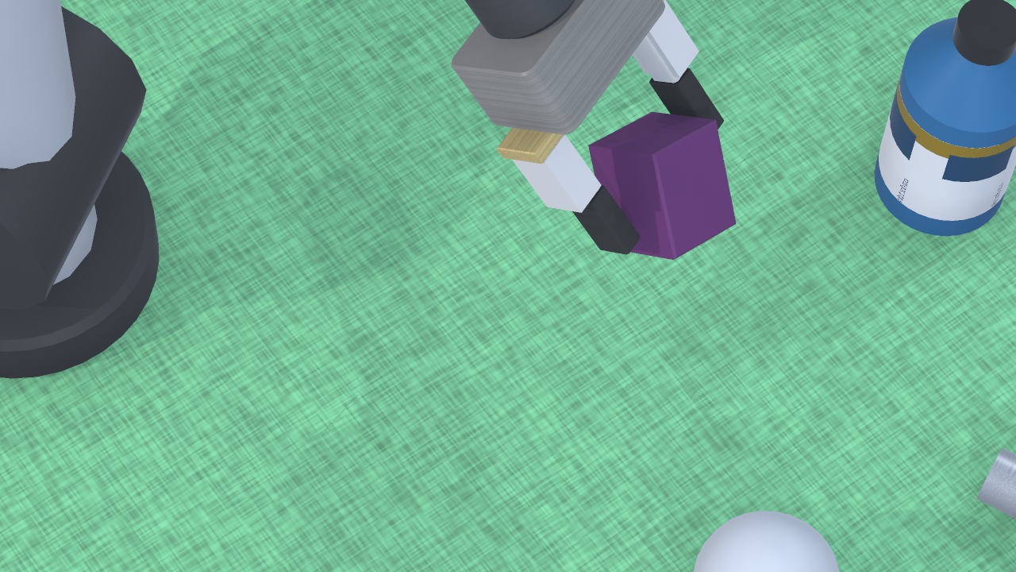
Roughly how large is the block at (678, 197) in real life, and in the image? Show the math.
Actual size ≈ 5.7 cm
Edge pixels: (641, 118), (700, 244)
Size in the image = √((700 - 641)² + (244 - 118)²) = 139 px
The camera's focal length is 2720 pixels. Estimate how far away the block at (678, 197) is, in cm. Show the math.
Depth = focal length × actual size / size in the image = 2720 × 5.7 / 139 = 111.5 cm
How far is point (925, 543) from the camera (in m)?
1.275
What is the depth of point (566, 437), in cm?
129.6
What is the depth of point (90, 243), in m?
1.296
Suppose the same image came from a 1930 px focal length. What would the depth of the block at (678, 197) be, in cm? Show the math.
Depth = focal length × actual size / size in the image = 1930 × 5.7 / 139 = 79.1 cm
